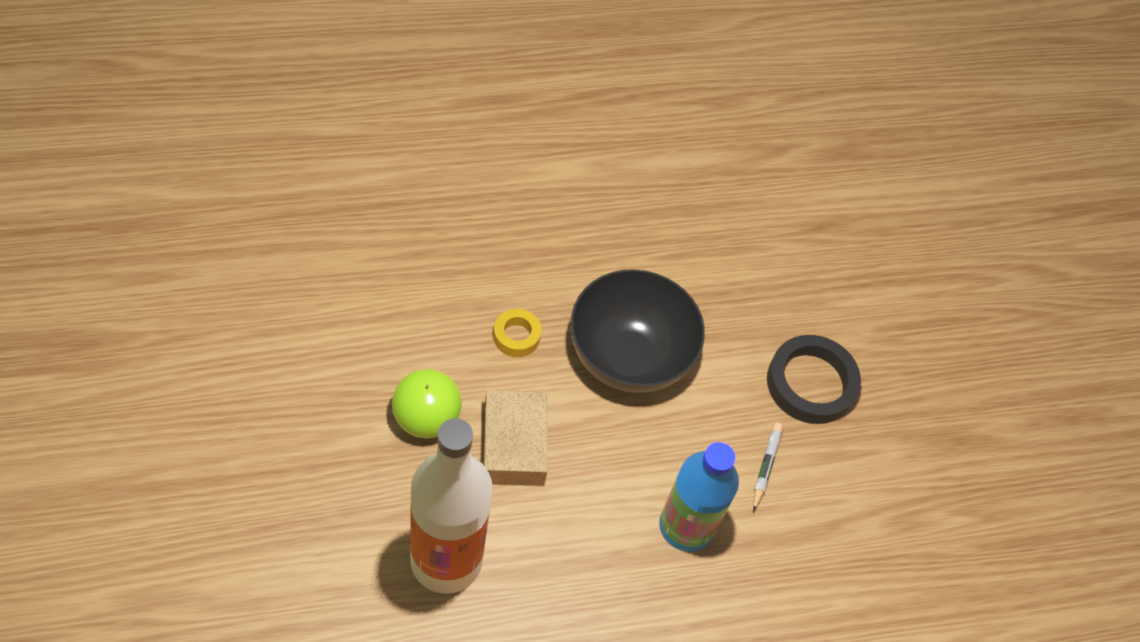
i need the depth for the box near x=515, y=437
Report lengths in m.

Depth: 1.41 m.

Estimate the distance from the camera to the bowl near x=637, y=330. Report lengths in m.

1.54 m or so.

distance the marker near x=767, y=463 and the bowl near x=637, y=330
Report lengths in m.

roughly 0.22 m

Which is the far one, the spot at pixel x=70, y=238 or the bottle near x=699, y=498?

The spot at pixel x=70, y=238 sits farther back.

